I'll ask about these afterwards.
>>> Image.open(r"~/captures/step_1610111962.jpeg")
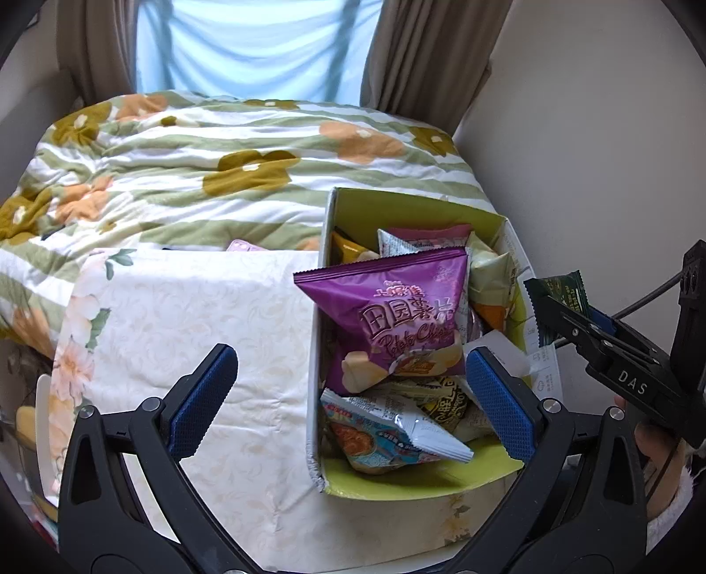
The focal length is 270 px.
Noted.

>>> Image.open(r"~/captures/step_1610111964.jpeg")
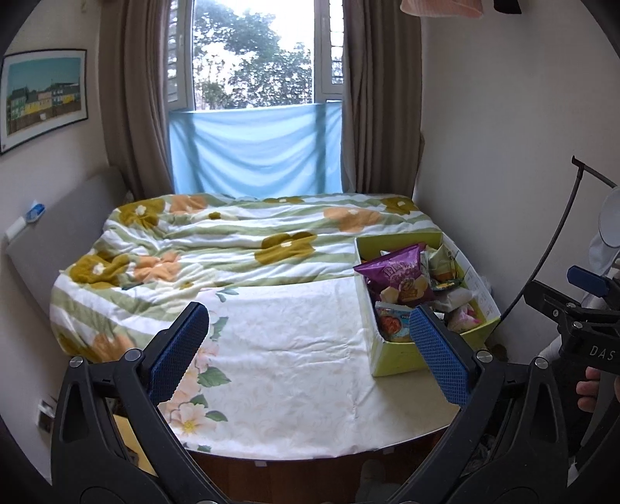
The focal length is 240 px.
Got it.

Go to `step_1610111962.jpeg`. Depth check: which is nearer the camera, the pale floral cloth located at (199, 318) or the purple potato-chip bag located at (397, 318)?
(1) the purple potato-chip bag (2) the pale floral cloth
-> 1
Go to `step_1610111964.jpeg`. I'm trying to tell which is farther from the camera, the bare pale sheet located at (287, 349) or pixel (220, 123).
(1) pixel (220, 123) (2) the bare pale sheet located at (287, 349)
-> 1
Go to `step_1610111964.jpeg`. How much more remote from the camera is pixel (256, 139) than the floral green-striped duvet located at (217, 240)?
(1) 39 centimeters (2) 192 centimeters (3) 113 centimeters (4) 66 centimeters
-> 1
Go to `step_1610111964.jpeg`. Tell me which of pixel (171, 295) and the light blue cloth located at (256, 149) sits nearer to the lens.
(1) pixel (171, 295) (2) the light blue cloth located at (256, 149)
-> 1
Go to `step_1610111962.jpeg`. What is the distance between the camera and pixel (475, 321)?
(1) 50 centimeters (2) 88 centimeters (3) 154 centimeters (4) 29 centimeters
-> 4
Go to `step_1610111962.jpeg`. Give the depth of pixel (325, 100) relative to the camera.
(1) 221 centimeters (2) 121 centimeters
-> 2
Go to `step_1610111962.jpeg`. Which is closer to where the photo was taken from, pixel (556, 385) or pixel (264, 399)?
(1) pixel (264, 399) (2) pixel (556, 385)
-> 2
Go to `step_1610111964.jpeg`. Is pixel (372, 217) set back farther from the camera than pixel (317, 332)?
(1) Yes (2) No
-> 1
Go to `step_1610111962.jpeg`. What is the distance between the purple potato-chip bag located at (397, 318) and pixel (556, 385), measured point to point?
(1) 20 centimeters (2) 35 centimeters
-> 1
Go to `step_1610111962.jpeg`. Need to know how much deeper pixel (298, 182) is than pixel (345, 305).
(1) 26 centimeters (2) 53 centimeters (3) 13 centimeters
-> 2
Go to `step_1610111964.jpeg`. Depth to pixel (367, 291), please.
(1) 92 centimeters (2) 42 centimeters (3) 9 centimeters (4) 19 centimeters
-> 2
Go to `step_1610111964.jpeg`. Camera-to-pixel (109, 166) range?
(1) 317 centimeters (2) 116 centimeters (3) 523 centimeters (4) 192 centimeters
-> 2
